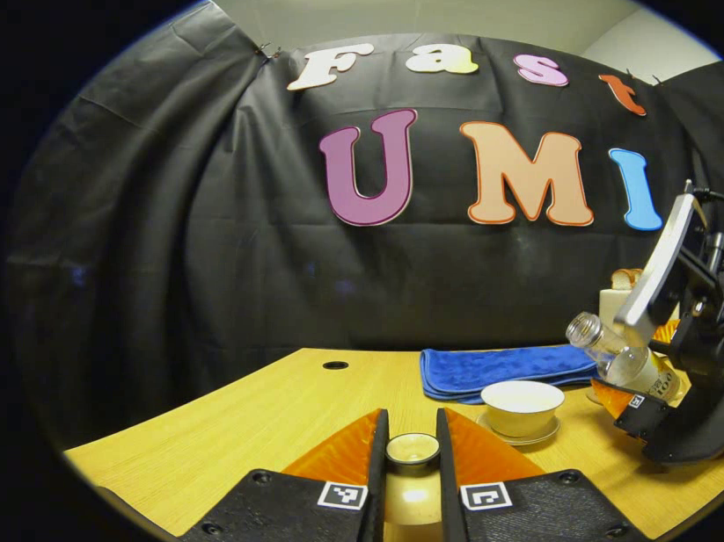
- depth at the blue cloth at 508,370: 14.3 in
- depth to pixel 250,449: 8.5 in
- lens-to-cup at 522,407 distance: 7.9 in
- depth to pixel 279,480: 2.6 in
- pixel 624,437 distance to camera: 5.3 in
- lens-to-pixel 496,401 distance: 8.7 in
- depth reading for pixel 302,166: 27.7 in
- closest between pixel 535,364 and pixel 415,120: pixel 535,364
